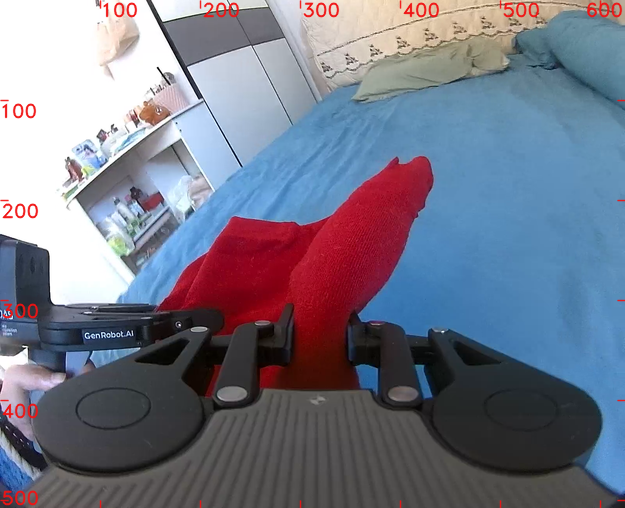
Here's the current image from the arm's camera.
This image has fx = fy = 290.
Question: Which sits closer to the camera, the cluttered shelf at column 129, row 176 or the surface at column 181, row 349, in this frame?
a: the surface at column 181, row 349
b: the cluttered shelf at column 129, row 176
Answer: a

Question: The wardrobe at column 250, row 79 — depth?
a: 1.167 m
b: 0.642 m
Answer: a

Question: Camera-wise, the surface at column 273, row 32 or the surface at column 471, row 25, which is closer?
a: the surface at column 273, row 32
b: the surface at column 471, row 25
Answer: b

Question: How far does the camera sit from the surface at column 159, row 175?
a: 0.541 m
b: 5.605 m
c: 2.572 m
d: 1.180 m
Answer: d

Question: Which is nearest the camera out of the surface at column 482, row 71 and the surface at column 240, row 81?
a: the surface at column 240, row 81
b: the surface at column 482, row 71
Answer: b

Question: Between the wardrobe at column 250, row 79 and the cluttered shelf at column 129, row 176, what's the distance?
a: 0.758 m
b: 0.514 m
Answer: a

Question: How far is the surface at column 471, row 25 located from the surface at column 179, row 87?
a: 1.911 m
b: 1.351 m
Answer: b

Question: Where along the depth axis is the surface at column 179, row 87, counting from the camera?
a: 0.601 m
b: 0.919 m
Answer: b

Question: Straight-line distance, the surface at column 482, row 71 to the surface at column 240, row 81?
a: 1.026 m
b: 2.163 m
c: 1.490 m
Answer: a

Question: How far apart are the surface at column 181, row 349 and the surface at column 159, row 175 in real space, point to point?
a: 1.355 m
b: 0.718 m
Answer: a

